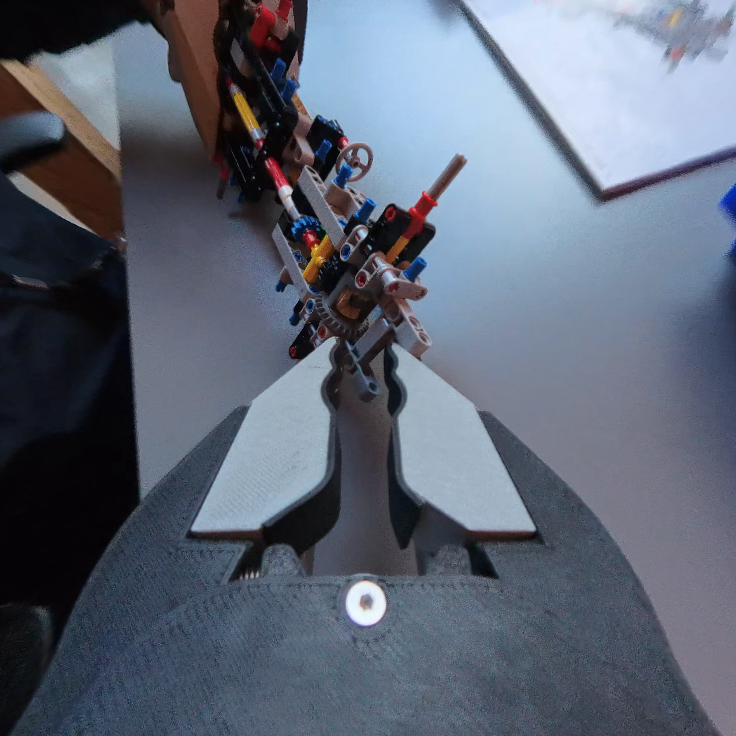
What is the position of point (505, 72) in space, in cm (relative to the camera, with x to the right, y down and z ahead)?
(10.0, -21.6, 25.0)

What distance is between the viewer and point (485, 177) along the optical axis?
21.8 cm

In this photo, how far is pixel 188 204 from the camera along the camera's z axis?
26.9cm

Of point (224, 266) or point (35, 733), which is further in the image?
point (224, 266)

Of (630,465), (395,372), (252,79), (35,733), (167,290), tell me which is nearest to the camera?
(35,733)

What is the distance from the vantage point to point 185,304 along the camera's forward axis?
0.231 m

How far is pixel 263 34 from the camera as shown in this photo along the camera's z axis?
18.8 cm

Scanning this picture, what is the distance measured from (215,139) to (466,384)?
21.7 cm

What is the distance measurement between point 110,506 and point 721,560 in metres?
0.385

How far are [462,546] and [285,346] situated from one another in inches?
6.35

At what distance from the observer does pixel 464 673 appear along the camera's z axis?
4.2 centimetres

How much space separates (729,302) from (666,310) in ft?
0.087

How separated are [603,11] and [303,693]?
0.398 m

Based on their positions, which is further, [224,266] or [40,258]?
[40,258]

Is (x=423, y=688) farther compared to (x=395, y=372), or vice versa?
(x=395, y=372)

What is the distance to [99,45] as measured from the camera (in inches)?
71.62

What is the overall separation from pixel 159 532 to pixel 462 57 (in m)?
0.358

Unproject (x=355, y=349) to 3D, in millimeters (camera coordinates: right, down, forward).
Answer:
(-6, -7, 146)

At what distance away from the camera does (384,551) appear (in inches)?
5.92

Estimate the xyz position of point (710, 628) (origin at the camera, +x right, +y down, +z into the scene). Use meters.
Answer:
(0.125, 0.096, 0.121)

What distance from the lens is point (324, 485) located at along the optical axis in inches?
2.80

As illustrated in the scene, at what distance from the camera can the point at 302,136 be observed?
0.591 ft

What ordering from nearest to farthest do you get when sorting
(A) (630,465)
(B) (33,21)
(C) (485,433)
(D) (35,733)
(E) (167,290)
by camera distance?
(D) (35,733)
(C) (485,433)
(A) (630,465)
(E) (167,290)
(B) (33,21)
